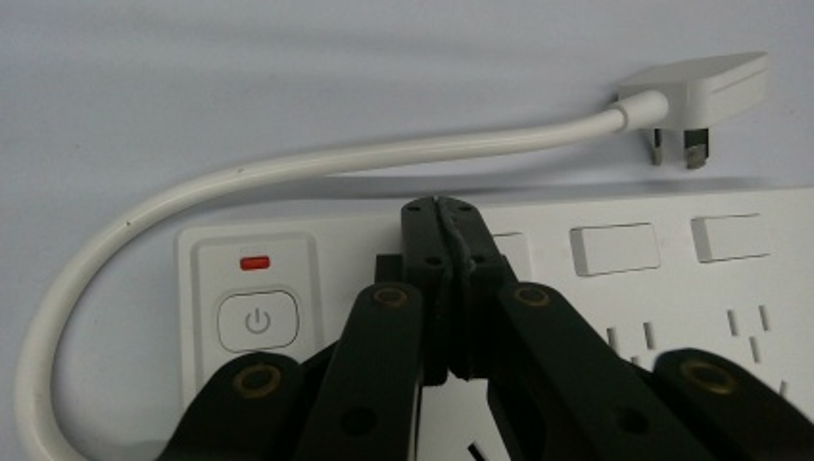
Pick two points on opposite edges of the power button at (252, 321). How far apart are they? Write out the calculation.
Actual span ≈ 1.7 cm
Edge pixels: (219, 324), (296, 318)
Span in pixels = √((296 - 219)² + (324 - 318)²) = 77 px
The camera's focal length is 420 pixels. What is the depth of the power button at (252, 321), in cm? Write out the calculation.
Distance = focal length · actual span / span in pixels = 420 · 1.7 / 77 = 9.3 cm
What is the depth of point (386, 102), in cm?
14.3
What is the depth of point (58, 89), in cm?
12.2
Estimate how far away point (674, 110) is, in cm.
13.5
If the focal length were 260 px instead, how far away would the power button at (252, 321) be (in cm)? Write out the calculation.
Distance = focal length · actual span / span in pixels = 260 · 1.7 / 77 = 5.7 cm
